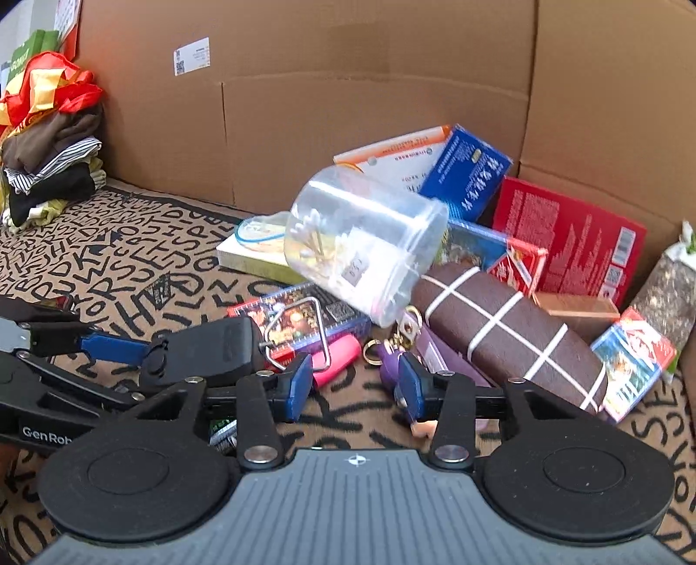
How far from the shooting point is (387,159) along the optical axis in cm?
28.4

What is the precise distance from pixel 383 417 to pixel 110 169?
73.4 cm

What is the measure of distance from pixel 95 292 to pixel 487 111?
1.368ft

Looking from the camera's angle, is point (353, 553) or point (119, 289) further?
point (119, 289)

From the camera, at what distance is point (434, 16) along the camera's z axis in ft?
0.680

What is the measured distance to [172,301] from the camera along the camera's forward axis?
0.256m

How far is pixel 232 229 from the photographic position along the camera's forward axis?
0.372 meters

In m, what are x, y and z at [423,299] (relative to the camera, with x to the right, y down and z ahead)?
(0.046, 0.012, 0.224)

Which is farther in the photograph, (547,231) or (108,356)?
(547,231)

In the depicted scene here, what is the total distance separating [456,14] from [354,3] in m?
0.096

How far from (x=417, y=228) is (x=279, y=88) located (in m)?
0.248

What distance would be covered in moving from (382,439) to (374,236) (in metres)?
0.115

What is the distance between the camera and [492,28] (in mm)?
195

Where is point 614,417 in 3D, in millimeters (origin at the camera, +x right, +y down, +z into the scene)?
(170, 89, 152)

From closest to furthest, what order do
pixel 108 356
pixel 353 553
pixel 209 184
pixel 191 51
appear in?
pixel 353 553 → pixel 108 356 → pixel 191 51 → pixel 209 184

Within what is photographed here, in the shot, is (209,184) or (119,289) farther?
(209,184)

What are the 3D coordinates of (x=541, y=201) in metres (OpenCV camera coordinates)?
(0.145, -0.064, 0.222)

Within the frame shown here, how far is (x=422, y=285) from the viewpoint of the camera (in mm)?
233

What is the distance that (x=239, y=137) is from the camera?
0.353 meters

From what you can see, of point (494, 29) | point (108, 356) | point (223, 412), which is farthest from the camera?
point (494, 29)

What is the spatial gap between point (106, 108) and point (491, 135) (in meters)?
0.683

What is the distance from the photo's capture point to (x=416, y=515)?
0.136 ft

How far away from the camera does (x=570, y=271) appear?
229 millimetres
